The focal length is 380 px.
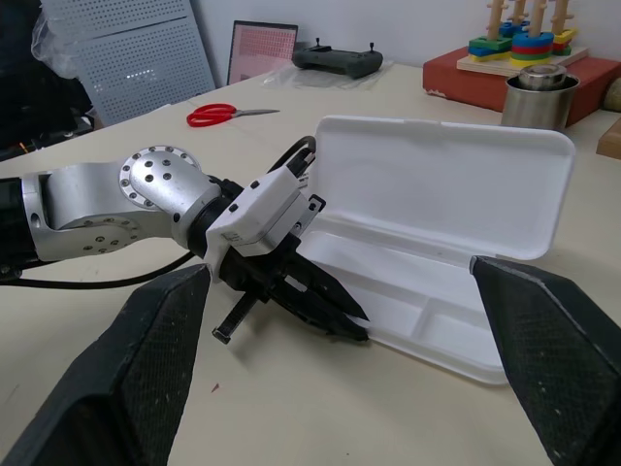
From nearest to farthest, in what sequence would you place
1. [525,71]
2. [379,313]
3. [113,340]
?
[113,340]
[379,313]
[525,71]

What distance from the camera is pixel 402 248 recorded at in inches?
12.91

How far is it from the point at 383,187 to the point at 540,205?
0.120m

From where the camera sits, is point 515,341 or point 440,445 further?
point 440,445

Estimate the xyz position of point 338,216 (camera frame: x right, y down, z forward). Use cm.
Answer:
(2.8, -1.7, 36.4)

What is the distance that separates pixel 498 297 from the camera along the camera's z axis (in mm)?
89

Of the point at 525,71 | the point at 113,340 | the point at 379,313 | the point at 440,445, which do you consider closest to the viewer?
the point at 113,340

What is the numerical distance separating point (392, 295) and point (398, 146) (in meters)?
0.121

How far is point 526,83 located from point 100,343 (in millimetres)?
528

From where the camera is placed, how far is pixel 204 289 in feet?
0.317

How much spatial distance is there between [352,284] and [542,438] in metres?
0.237

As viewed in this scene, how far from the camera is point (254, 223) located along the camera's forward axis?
0.714ft

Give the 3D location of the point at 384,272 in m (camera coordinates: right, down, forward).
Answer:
(0.062, 0.031, 0.313)

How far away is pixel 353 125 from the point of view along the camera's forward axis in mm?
327

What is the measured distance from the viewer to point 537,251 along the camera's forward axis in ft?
0.886

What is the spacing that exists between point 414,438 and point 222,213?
0.172 meters

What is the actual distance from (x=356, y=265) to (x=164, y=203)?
16.1 centimetres

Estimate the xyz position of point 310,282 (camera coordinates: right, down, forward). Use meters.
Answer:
(0.001, 0.034, 0.269)

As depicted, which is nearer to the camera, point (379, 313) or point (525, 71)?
point (379, 313)

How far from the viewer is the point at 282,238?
23.8 cm

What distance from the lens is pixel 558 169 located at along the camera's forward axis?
0.250 metres

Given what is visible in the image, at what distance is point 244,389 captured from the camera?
9.94 inches

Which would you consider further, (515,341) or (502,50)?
(502,50)
